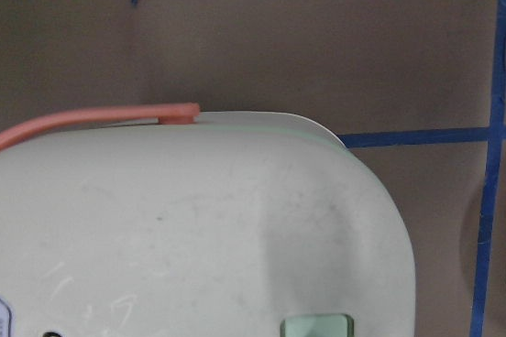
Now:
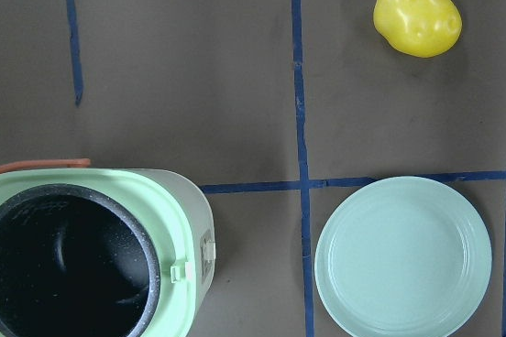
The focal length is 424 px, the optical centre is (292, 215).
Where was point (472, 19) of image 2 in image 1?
out of view
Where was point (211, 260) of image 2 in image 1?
hidden
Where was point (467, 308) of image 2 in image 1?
out of view
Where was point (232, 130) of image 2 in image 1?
[387, 43]
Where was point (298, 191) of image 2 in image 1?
[484, 144]
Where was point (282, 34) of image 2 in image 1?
out of view
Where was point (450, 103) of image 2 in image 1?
out of view
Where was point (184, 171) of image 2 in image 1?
[306, 113]
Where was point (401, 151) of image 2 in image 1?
out of view
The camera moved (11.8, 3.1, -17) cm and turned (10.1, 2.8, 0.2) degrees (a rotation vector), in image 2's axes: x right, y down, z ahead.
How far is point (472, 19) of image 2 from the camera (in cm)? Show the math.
In image 1: out of view, so can't triangulate
Depth ≈ 46.7 cm
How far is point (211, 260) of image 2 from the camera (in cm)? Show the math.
In image 1: hidden, so can't triangulate
Depth ≈ 41.8 cm
